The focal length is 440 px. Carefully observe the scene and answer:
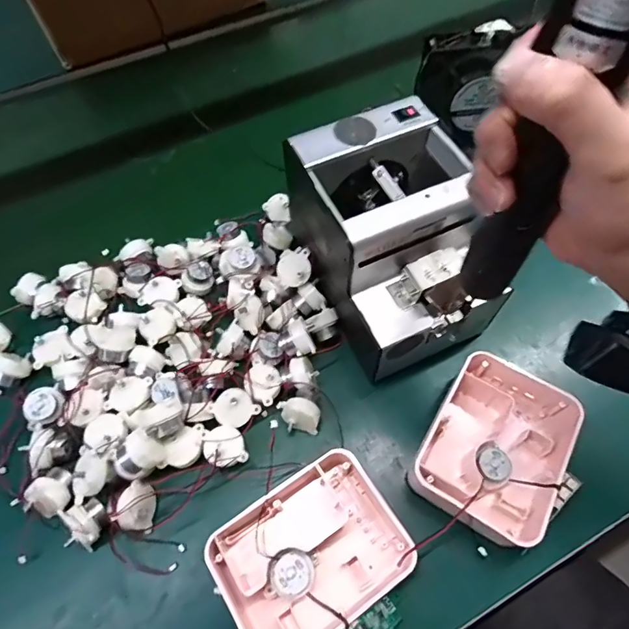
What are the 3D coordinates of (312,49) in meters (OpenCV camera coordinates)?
(-0.004, -0.622, 1.042)

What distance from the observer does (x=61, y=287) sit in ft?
1.46

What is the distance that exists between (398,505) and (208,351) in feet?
0.69

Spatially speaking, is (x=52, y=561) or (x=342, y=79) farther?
(x=342, y=79)

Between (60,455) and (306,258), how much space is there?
0.887ft

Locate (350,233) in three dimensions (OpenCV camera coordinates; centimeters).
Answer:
(2.6, -5.7, 31.5)

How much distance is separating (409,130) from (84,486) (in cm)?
38.5

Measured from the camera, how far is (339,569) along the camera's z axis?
0.34 metres

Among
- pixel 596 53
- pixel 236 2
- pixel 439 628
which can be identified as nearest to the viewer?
pixel 596 53

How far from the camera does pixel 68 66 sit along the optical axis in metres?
0.67

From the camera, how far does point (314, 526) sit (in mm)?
353

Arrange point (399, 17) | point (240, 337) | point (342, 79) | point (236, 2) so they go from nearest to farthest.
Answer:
point (240, 337), point (342, 79), point (236, 2), point (399, 17)

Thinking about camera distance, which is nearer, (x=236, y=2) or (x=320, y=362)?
(x=320, y=362)

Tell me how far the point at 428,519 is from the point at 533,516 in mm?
79

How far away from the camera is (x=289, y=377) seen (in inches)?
15.30

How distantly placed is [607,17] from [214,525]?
39.5 cm

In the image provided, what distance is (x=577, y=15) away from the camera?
0.544 feet

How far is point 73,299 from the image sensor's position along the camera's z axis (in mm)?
428

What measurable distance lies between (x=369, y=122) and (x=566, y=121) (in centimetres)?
21.5

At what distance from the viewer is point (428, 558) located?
345 millimetres

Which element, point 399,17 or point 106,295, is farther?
point 399,17

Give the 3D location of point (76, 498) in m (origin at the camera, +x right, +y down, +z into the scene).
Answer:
(-0.187, 0.145, 0.349)

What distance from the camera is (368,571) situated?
0.34 m
